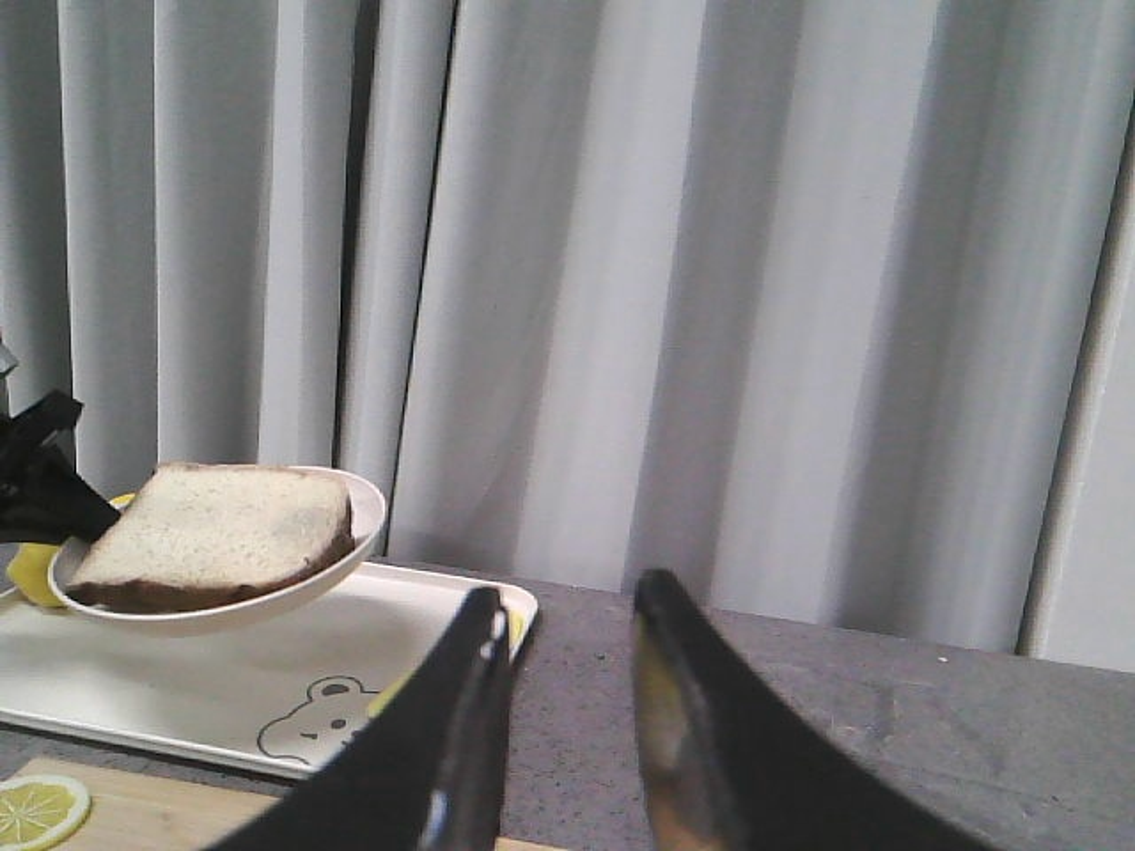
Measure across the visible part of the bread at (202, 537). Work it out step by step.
Physical size ≈ 14.7 cm
Endpoints: (103, 537), (350, 537)
Apparent size = 350 − 103 = 247 px
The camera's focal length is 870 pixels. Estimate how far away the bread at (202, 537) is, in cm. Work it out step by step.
Depth = focal length × physical size / apparent size = 870 × 14.7 / 247 = 51.8 cm
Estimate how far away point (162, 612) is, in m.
0.481
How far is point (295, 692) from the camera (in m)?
0.563
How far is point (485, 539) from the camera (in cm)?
82.5
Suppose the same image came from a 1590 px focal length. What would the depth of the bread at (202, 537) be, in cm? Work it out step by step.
Depth = focal length × physical size / apparent size = 1590 × 14.7 / 247 = 94.6 cm
